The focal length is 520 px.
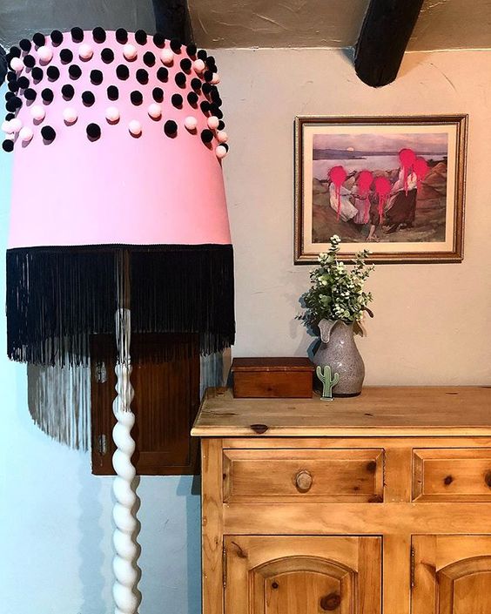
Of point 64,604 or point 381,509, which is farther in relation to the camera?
point 64,604

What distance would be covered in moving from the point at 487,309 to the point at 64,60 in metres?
1.37

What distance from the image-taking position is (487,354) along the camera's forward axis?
164cm

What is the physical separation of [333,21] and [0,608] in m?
2.11

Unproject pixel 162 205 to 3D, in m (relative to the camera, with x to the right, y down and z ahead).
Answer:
(-0.16, -0.20, 1.01)

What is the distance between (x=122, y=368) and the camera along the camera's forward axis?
1277 millimetres

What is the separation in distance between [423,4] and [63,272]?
1.14 meters

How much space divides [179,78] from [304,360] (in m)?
0.82

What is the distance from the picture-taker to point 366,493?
1196mm

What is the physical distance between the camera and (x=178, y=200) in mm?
1027

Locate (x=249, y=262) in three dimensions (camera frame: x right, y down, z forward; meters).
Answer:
(0.01, -0.14, 1.63)

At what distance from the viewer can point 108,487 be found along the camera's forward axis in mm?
1685

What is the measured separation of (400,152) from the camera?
1597mm

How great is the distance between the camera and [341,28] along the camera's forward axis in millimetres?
1484

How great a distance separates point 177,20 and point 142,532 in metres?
1.50

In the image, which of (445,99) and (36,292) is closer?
(36,292)

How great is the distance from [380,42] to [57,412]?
1453 millimetres

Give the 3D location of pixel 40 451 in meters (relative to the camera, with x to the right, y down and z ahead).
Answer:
(-0.67, 0.47, 1.69)

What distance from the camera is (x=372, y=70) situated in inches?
60.4

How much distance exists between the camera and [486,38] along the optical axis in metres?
1.53
